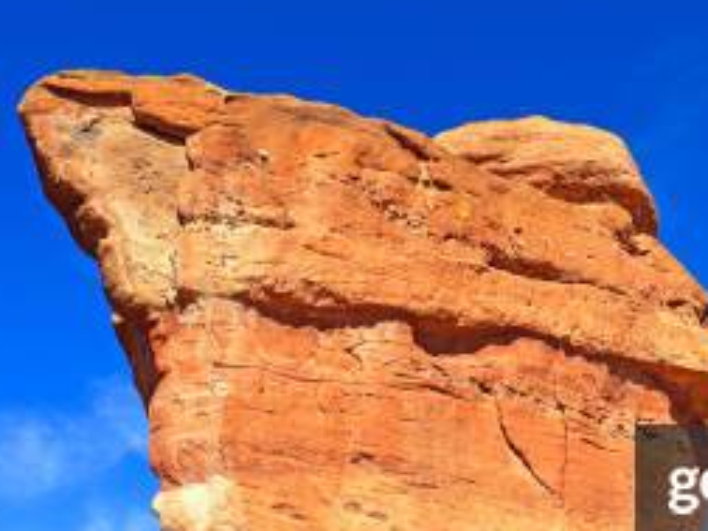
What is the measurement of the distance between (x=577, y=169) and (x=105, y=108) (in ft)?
25.5

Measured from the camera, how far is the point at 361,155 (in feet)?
59.9

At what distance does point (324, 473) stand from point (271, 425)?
0.97 meters

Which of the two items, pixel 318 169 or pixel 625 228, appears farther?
pixel 625 228

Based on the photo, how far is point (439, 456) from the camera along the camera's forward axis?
17.6m

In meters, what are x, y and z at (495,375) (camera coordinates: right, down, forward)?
(2.14, 1.66, 18.62)

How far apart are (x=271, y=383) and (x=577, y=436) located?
5.32 m

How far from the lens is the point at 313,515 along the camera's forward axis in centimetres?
1627

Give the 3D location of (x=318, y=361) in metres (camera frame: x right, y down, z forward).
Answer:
(-0.47, 1.32, 17.27)

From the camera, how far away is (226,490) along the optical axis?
52.0 feet

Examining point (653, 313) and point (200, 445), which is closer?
point (200, 445)

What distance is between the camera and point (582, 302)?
19891 millimetres

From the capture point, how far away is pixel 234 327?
16.7 metres

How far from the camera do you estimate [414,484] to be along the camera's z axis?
17188 millimetres

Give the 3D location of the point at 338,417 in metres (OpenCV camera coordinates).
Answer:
(-0.20, 2.08, 17.04)

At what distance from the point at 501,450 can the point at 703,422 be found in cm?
520

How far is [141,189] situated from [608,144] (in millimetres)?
8393

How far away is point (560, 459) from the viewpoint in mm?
18777

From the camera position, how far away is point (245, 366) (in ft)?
54.4

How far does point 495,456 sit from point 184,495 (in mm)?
4718
